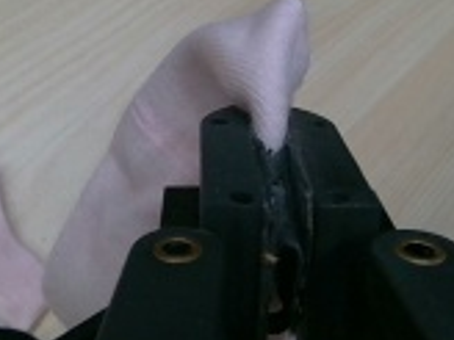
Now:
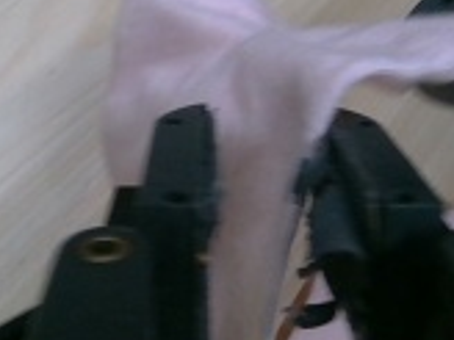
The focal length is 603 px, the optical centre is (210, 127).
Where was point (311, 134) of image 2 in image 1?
moved
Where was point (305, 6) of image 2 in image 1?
hidden
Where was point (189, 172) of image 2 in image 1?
on the gripper
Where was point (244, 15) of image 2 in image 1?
hidden
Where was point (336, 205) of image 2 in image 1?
on the gripper
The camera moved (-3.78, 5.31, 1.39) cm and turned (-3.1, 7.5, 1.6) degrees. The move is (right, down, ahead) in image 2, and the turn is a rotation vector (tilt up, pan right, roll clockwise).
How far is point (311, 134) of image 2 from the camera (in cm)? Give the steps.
In image 1: it moved, so can't triangulate
Depth ≈ 9.3 cm
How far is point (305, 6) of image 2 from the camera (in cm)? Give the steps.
In image 1: hidden, so can't triangulate
Depth ≈ 25.8 cm
